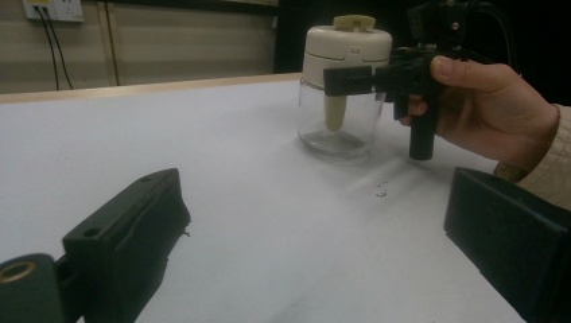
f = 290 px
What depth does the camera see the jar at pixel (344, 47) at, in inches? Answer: Approx. 9.6 inches.
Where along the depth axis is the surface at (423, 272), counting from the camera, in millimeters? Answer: Approx. 193 millimeters.
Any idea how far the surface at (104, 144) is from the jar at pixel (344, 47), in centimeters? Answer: Approx. 23.2 centimeters.
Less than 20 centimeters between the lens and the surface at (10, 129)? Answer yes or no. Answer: No.
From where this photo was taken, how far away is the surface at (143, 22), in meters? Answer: Approx. 1.327 meters.
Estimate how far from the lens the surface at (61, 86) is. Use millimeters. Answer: Approx. 1229 millimeters.
